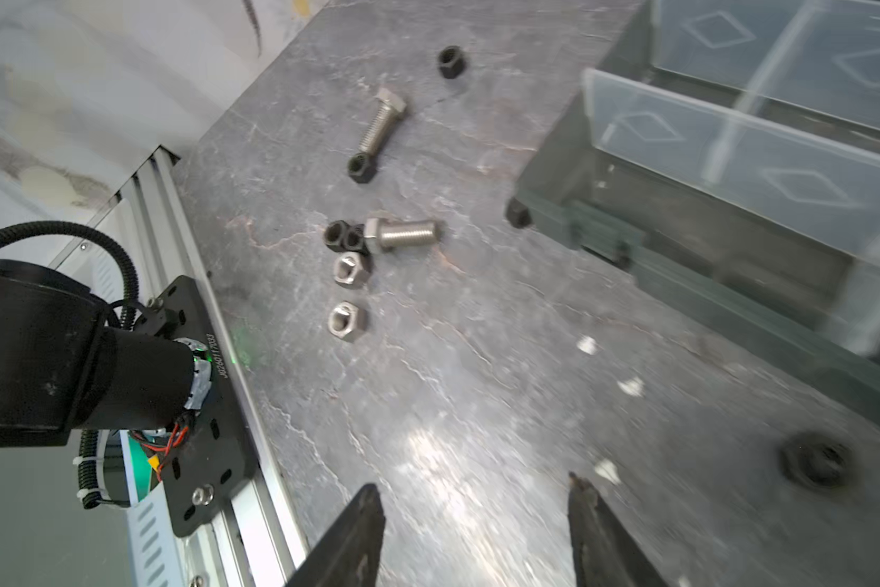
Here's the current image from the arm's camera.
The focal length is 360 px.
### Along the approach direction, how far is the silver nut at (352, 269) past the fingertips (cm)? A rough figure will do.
20 centimeters.

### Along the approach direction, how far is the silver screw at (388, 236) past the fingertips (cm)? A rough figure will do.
18 centimeters.

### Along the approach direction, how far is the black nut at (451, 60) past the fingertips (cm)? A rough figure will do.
29 centimeters.

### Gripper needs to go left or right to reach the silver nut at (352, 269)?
Left.

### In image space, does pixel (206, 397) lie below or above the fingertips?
In the shot, pixel (206, 397) is above the fingertips.

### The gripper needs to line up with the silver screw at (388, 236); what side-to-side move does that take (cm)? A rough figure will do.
6 centimeters to the left.

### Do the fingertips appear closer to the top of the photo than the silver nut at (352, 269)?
No.

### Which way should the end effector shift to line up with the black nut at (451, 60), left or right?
Left.

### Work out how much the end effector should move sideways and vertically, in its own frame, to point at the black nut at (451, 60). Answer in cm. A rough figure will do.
1 centimeter to the left, 12 centimeters up.

